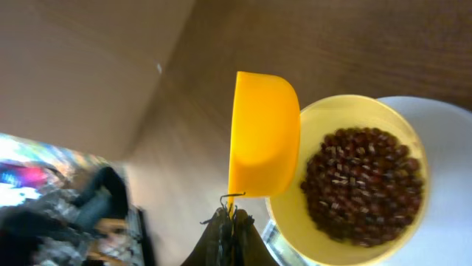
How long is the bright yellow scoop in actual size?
roughly 61 mm
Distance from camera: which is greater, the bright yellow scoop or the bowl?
the bowl
